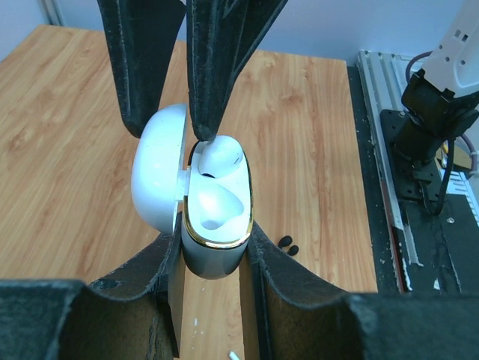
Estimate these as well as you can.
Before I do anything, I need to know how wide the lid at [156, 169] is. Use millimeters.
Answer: 14 millimeters
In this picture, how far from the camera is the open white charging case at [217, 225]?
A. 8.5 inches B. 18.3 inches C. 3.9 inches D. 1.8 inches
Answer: C. 3.9 inches
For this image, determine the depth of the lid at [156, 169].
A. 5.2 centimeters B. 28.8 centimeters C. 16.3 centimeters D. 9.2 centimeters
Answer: D. 9.2 centimeters
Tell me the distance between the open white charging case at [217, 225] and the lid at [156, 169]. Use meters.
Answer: 0.025 meters
